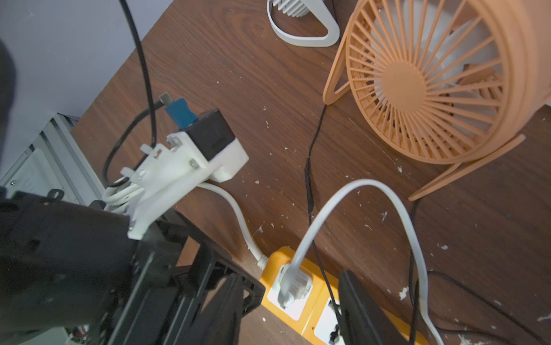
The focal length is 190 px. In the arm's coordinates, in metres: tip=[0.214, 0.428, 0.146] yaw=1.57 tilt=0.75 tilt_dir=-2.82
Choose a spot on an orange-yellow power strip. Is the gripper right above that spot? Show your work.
Orange-yellow power strip: pixel (310, 318)
Going straight down, the gripper lands at: (312, 251)
Offset right in the image ≈ 0.001 m
Offset up in the image ≈ -0.048 m
Image right, in the arm's axes = (cos(yaw), sin(yaw)) = (cos(1.57), sin(1.57)) = (0.001, 1.000)
Image up, in the arm's axes = (-sin(yaw), cos(yaw)) = (-1.000, 0.001)
Move = offset right · image right + offset up · image up = 0.001 · (0.001, 1.000) + (-0.048) · (-1.000, 0.001) = (0.048, 0.001) m
New position = tip + move = (0.214, 0.428) + (0.048, 0.001) = (0.262, 0.429) m
Distance to move = √(0.048² + 0.001²) = 0.048 m
Lined up (within 0.02 m)? 0.048 ≥ 0.02, so no
